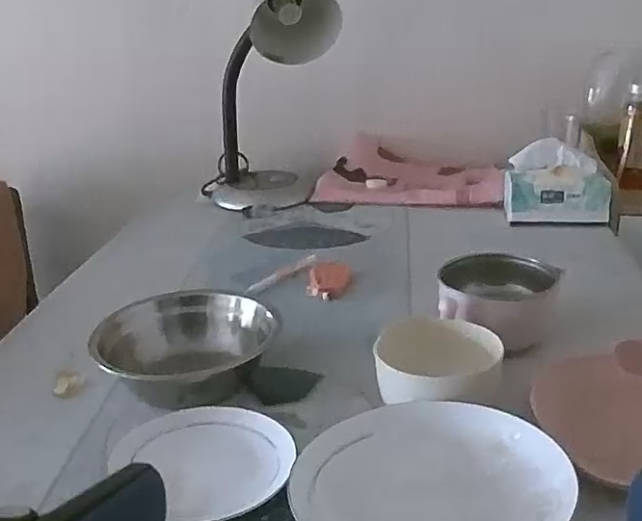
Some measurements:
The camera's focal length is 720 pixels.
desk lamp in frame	Yes.
